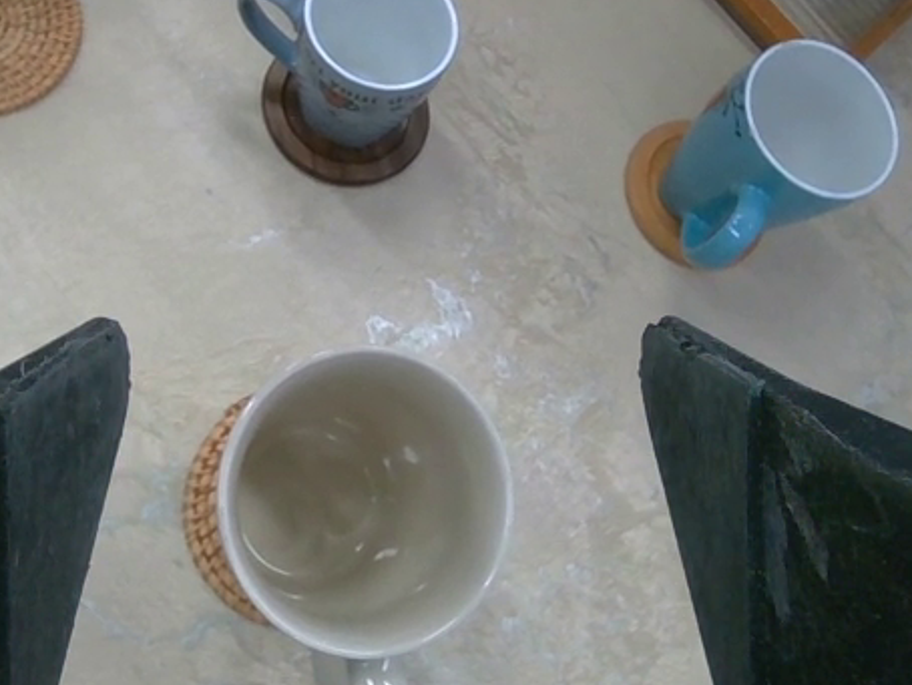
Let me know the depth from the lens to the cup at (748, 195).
402 mm or so.
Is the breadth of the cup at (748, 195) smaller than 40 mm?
Nope.
